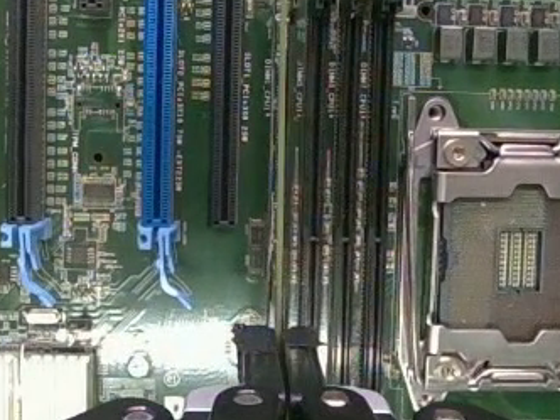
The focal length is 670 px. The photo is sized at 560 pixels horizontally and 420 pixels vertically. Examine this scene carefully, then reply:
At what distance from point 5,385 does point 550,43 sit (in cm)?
20.1

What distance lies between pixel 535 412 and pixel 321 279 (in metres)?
0.086

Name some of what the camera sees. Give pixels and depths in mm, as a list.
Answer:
- open CPU socket (522, 253): 221 mm
- green motherboard (505, 32): 209 mm

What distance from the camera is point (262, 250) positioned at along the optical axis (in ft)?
0.709

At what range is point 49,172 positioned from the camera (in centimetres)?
20.7

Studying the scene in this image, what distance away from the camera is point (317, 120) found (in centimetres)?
21.0

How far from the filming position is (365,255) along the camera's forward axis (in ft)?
0.712

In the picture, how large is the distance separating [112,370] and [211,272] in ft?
0.148

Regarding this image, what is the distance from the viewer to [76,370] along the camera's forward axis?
209 millimetres

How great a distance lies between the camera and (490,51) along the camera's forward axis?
0.684ft

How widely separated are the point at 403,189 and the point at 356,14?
5.8cm

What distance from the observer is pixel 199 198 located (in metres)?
0.212

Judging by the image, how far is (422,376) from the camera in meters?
0.224

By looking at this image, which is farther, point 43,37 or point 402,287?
point 402,287

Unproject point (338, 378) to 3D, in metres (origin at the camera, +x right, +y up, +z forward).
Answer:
(0.018, -0.054, 0.221)

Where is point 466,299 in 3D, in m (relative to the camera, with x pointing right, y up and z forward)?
(0.060, -0.028, 0.221)
